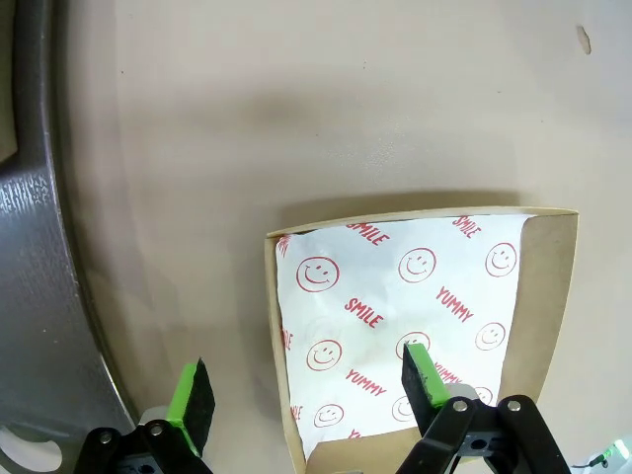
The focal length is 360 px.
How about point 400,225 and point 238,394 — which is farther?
point 238,394

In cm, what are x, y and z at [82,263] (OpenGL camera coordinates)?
(-11.4, -0.9, -15.5)

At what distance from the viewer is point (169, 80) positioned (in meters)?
0.134

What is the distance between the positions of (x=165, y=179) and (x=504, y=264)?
16.3 cm

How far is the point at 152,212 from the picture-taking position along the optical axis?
15.0 centimetres

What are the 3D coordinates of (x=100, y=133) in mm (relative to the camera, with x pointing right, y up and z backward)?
(-95, 50, -138)

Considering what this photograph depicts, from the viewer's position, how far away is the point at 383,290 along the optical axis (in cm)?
16.2

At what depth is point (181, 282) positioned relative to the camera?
16.1 centimetres

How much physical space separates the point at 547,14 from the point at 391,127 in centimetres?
11.4

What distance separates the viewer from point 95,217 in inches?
5.88

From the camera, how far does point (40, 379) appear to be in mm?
173

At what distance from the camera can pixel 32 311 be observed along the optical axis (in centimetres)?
15.7

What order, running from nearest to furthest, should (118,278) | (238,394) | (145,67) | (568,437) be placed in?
(145,67), (118,278), (238,394), (568,437)

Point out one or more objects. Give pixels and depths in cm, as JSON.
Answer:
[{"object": "empty lined box", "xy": [415, 327], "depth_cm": 16.9}, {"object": "grey tray", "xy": [30, 248], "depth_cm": 14.6}]

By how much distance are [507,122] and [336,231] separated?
0.321ft

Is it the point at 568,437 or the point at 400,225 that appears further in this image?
the point at 568,437

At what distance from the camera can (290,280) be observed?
0.150 meters

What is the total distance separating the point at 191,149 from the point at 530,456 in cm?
15.9
